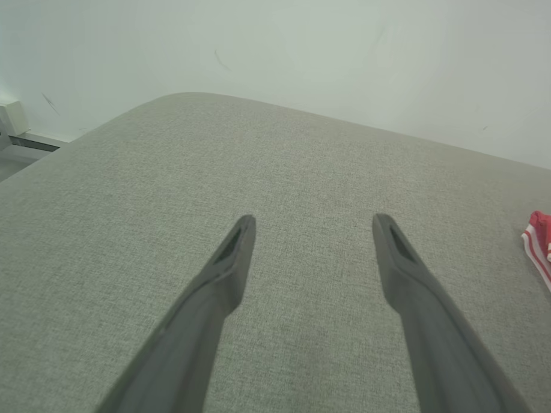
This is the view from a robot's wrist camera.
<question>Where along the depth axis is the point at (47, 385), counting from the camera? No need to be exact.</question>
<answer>approximately 16 cm</answer>
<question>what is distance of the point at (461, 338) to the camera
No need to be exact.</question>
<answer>approximately 6 cm</answer>
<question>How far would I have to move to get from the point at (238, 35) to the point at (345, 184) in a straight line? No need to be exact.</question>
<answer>approximately 45 cm</answer>
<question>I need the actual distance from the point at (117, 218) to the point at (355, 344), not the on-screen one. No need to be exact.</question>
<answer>approximately 21 cm</answer>
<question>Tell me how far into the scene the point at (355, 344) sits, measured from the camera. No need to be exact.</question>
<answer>approximately 18 cm</answer>
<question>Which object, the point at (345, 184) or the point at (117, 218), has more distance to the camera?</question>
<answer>the point at (345, 184)</answer>
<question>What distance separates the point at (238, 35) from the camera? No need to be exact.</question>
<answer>approximately 59 cm</answer>
